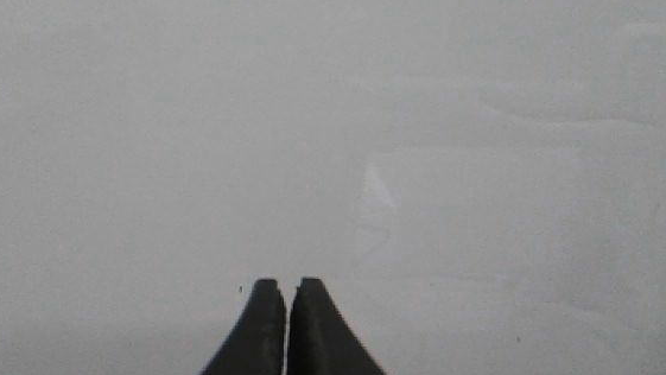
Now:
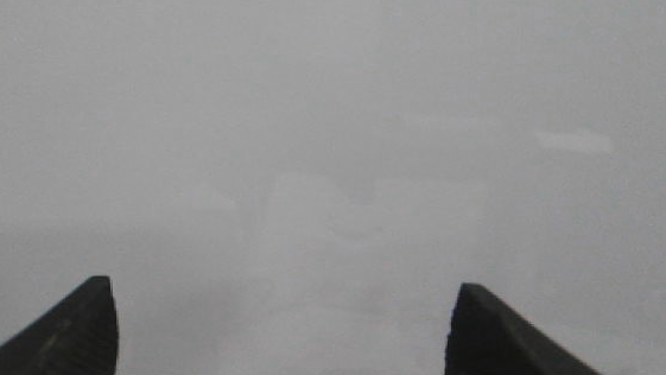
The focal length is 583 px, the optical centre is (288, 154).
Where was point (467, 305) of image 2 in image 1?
on the gripper
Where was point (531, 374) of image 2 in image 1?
on the gripper
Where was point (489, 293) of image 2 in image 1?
on the gripper
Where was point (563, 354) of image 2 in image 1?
on the gripper
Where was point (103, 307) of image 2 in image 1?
on the gripper
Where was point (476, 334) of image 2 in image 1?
on the gripper
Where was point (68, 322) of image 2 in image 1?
on the gripper
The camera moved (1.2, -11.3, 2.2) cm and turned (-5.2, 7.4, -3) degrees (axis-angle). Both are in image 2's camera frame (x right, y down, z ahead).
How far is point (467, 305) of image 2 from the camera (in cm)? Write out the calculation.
Same point in image 1: it moves with the camera, so can't triangulate
Depth by eye ~ 10.8 cm
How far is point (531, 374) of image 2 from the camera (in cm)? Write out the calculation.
Same point in image 1: it moves with the camera, so can't triangulate
Depth by eye ~ 8.4 cm
